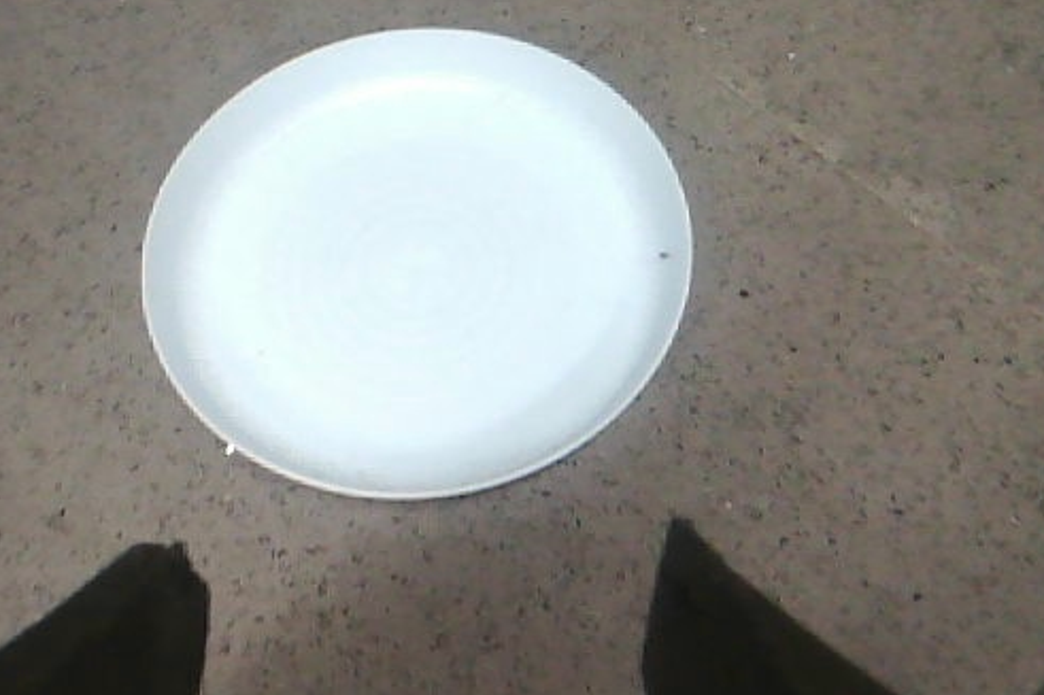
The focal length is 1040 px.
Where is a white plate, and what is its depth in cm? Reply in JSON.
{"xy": [417, 249], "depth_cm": 36.4}
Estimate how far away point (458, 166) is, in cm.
37.8
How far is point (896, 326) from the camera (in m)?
0.34
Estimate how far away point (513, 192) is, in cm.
37.1
